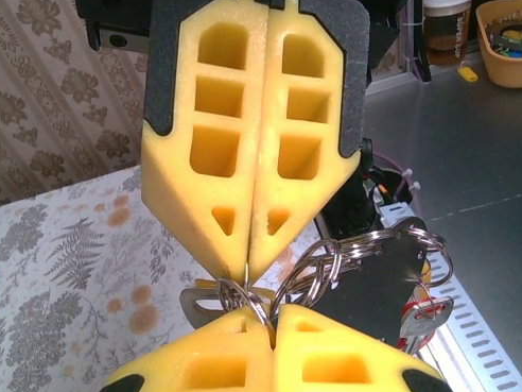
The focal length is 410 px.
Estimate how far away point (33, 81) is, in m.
0.73
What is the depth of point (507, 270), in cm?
47.9
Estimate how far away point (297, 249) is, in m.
0.57
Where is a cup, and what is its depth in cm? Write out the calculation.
Pixel: (446, 3)
Edge pixels: (423, 23), (468, 23)
Size in pixels = 468 - 423 = 45 px
Physical size ≈ 8.4 cm
Depth = focal length × physical size / size in pixels = 410 × 8.4 / 45 = 76.5 cm
